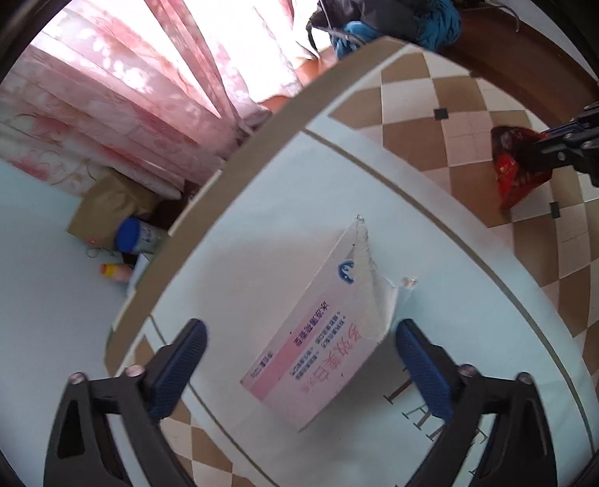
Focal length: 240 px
Prompt: How far off is the worktop at pixel (260, 230) from whoever took this picture?
A. 77 mm B. 36 mm C. 17 mm D. 165 mm
Response: D.

Prompt: Which of these two is further from the camera: the spot at pixel (374, 421), the spot at pixel (224, 218)?
A. the spot at pixel (374, 421) B. the spot at pixel (224, 218)
Response: B.

Prompt: Length of the straight line joining the worktop at pixel (260, 230) and the spot at pixel (467, 345)?
A. 70 mm B. 152 mm C. 32 mm
Response: B.

Prompt: dist the spot at pixel (462, 360) to the spot at pixel (374, 421)?
A. 24 mm B. 15 mm C. 62 mm D. 38 mm
Response: C.

Prompt: Does the spot at pixel (462, 360) sit beyond the 200 mm mark from the camera?
A. Yes B. No
Response: B.

Prompt: distance from camera to the spot at pixel (212, 137)?
A. 1352 mm B. 370 mm C. 194 mm D. 708 mm
Response: D.

Prompt: Work out how far the spot at pixel (396, 174) is from the camera's viewpoint.
A. 289 mm B. 67 mm C. 139 mm
Response: C.

Prompt: Check whether the distance from the camera to the spot at pixel (467, 345) is below 40 mm.
A. No B. Yes
Response: A.

